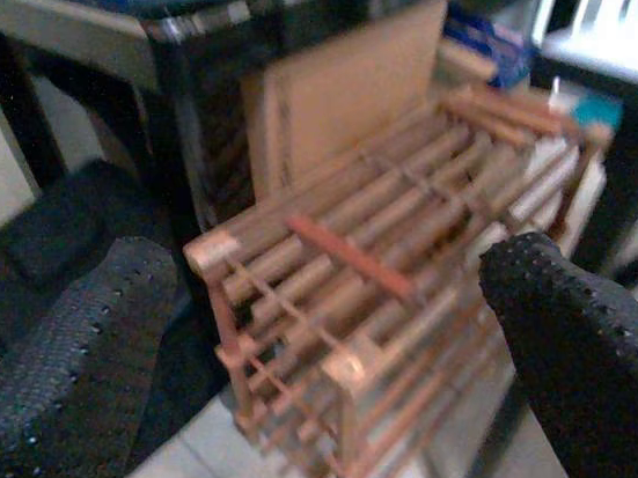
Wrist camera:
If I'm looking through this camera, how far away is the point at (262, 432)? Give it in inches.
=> 31.2 inches.
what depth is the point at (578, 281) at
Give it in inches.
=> 3.1 inches.
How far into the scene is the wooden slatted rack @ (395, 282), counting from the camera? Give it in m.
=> 0.440 meters.
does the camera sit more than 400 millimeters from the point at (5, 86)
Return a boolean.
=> True
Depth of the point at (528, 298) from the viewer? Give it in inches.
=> 3.4 inches.
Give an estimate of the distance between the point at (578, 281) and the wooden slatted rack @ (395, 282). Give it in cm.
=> 36.5 centimeters.
